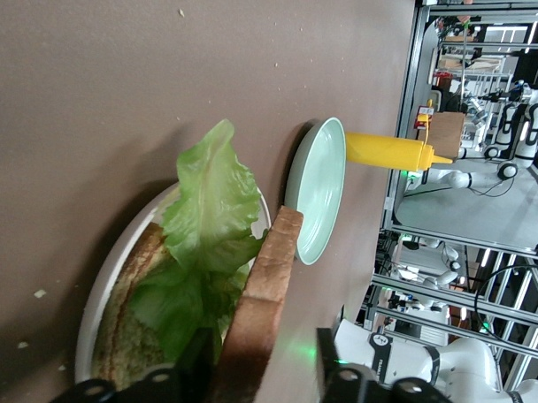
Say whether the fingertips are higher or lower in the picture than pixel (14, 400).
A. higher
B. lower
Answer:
A. higher
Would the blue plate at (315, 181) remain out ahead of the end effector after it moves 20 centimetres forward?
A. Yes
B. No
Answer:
A. Yes
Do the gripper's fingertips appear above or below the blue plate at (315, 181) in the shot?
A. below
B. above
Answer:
A. below
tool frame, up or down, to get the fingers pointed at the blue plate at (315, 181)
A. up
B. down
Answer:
A. up
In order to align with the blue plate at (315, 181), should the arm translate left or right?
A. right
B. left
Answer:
A. right
